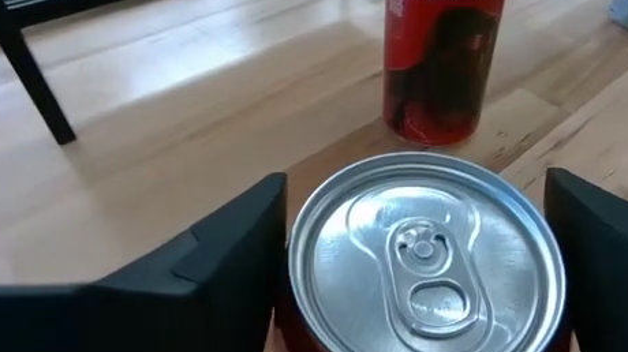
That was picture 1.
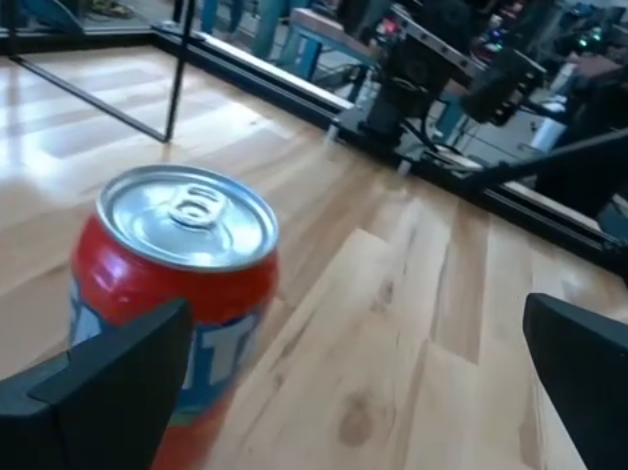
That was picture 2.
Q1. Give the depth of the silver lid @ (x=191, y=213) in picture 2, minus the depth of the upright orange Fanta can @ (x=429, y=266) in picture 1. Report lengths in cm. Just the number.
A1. 4.9

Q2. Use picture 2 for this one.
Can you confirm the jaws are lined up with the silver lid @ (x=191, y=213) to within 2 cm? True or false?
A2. False

